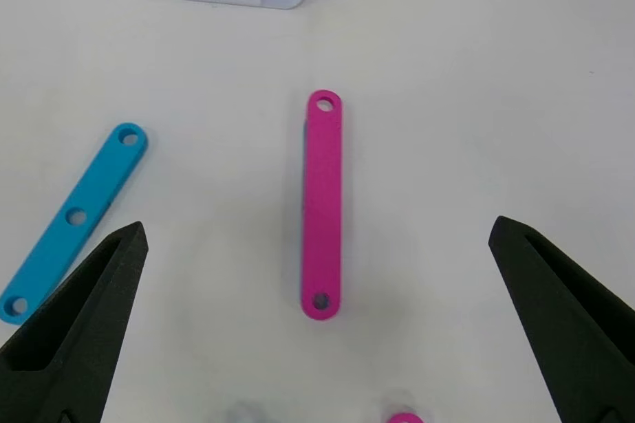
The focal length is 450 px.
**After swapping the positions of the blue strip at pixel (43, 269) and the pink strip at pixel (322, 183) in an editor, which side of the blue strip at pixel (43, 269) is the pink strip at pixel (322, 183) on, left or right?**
left

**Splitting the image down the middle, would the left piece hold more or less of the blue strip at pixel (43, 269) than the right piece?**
more

